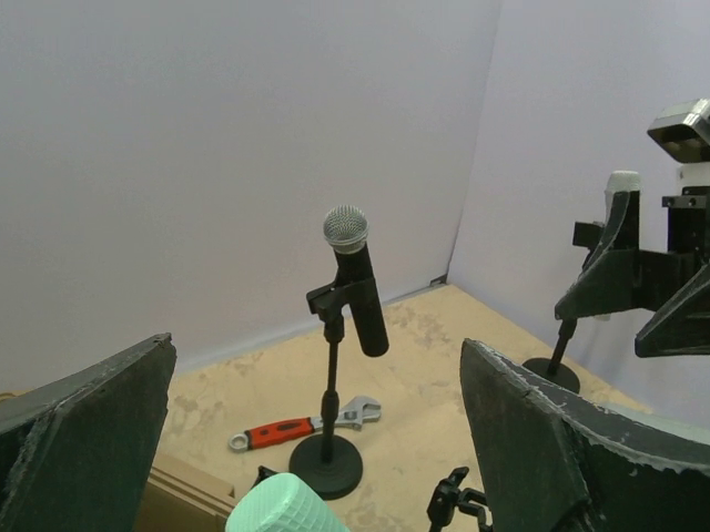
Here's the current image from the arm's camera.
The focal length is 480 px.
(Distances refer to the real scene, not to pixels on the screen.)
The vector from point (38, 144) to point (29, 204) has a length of 83 millimetres.
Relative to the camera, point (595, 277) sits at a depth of 369 millimetres.
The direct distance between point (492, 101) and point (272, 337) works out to 692 millimetres.
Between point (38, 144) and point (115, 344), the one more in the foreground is point (38, 144).
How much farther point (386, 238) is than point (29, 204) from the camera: 428 millimetres.
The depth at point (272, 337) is 976 millimetres.
